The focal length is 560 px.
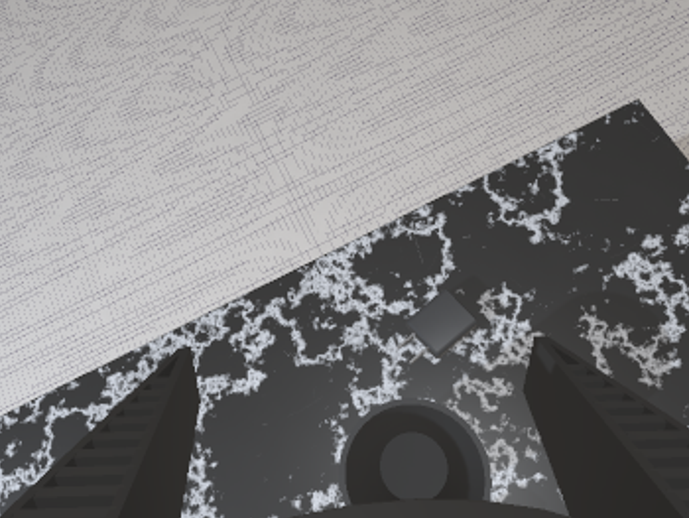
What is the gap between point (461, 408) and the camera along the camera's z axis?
14.62 inches

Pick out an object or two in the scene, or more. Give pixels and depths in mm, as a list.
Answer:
- charger (439, 323): 371 mm
- cup (414, 455): 361 mm

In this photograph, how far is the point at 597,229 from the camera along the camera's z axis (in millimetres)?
400

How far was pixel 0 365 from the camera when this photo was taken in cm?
142.8

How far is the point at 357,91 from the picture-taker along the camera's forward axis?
156.6cm

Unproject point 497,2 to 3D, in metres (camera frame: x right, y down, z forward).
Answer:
(0.419, -0.709, 1.603)

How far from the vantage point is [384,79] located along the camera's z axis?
1.567 metres

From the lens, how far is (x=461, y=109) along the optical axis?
150.9 cm

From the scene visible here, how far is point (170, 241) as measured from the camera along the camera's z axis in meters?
1.486

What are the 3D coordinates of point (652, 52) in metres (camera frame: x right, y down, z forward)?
(0.785, -0.528, 1.496)

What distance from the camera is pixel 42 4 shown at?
181.9 cm
